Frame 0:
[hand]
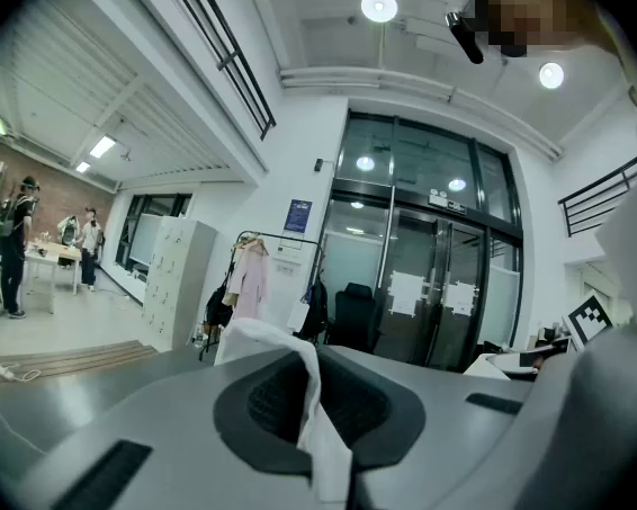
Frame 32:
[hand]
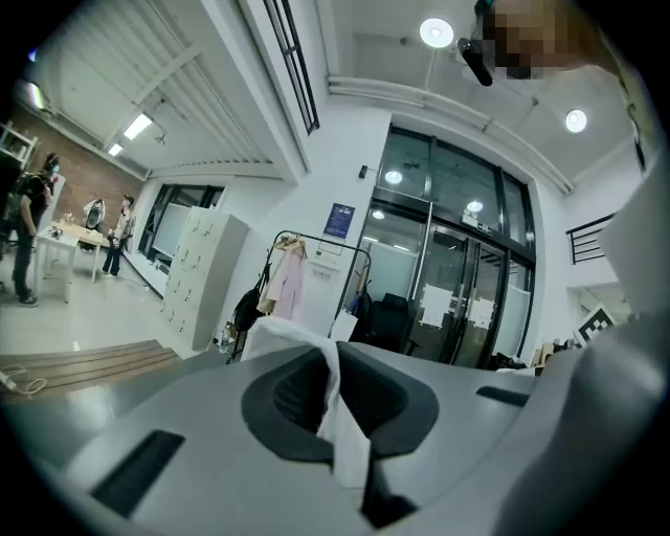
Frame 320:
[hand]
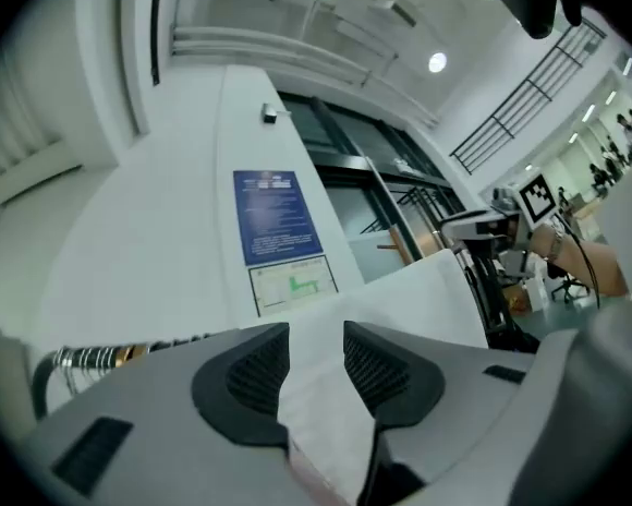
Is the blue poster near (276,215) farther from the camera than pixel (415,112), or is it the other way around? Pixel (415,112)
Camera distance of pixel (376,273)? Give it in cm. 121 cm
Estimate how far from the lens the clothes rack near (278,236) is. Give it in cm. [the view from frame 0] 212 cm
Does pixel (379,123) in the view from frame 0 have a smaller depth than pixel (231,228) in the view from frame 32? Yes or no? No
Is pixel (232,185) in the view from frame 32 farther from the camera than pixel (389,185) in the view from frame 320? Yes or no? Yes
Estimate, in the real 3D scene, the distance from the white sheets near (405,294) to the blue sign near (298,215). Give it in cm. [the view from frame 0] 185 cm
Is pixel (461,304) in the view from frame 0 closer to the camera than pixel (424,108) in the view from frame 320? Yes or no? Yes
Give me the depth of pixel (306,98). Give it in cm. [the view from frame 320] 216 cm
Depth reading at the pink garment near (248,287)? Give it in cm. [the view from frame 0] 168 cm
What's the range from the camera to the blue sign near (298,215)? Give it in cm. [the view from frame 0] 226 cm
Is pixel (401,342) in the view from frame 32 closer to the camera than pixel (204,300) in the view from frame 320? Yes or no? No
